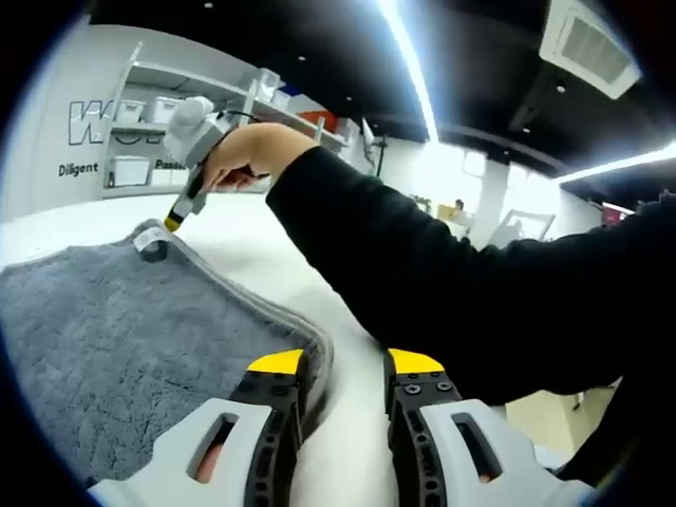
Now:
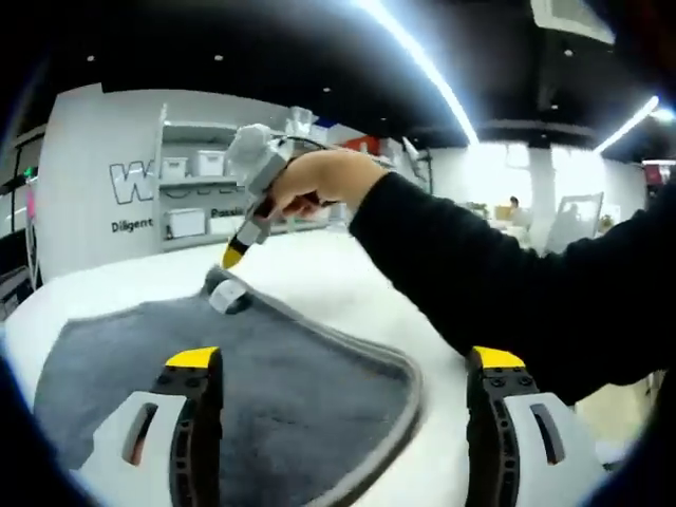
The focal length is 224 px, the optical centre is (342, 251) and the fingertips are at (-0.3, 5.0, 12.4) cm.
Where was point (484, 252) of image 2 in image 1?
[409, 238]
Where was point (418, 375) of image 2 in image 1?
[328, 348]
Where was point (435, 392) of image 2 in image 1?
[347, 370]
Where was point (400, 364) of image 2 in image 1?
[309, 334]
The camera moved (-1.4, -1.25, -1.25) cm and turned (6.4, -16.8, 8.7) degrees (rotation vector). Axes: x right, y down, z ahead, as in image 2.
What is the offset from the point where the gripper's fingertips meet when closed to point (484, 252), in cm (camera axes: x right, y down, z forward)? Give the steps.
In image 1: (409, 238)
Lens distortion: too large to triangulate
Estimated depth: about 15.2 cm
Right of the camera: about 11.3 cm
Down from the camera: about 0.1 cm
From the fingertips = (right, down, depth) - fingertips = (11.3, 0.1, 15.2) - (-0.3, 5.0, 12.4) = (11.6, -4.9, 2.8) cm
Between the fingers? no
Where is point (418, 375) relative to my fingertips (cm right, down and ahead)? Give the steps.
In image 1: (328, 348)
Lens distortion: too large to triangulate
Estimated depth: about 13.9 cm
Right of the camera: about 5.6 cm
Down from the camera: about 9.1 cm
From the fingertips = (right, down, depth) - fingertips = (5.6, 9.1, 13.9) - (-0.3, 5.0, 12.4) = (5.9, 4.1, 1.5) cm
Between the fingers? no
